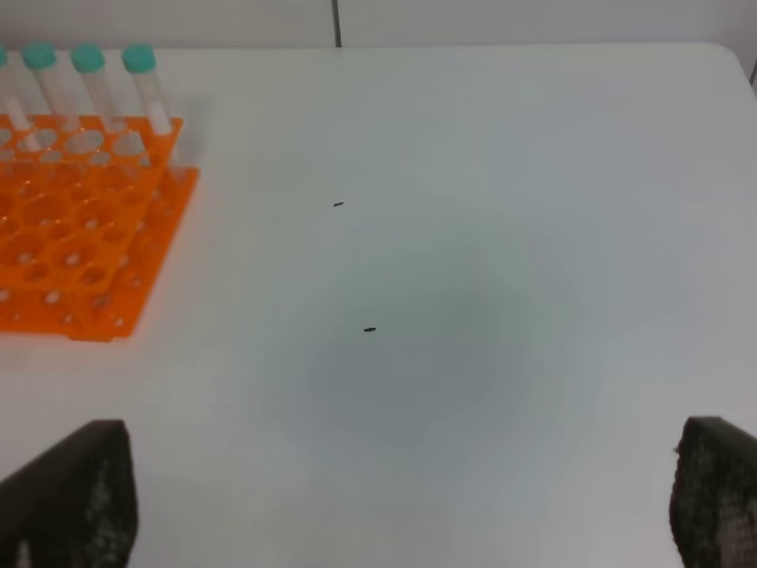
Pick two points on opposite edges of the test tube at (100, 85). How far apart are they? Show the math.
True span ≈ 6.6 cm
Opposite edges: (81, 44), (122, 129)
Span in the image = √((122 - 81)² + (129 - 44)²) = 94 px
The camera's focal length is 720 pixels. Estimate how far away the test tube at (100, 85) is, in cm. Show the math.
Distance from the camera = focal length · true span / span in the image = 720 · 6.6 / 94 = 50.6 cm
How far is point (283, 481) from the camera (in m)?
0.406
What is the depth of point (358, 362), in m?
0.458
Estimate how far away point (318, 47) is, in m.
0.707
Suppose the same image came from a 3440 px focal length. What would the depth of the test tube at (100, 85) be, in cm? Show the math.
Distance from the camera = focal length · true span / span in the image = 3440 · 6.6 / 94 = 241.5 cm
